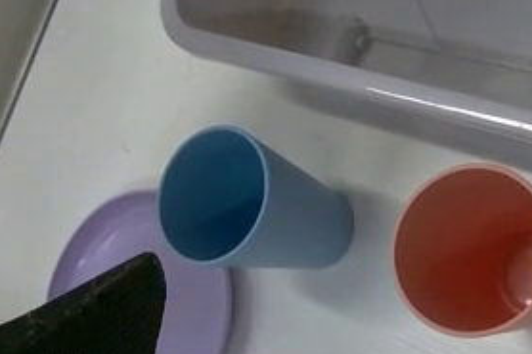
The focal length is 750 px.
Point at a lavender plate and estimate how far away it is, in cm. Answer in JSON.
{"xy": [119, 232], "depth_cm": 64.9}
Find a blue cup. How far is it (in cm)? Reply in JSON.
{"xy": [238, 207], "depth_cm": 53.3}
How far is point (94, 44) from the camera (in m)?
0.738
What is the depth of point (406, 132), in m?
0.550
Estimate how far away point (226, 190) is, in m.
0.521
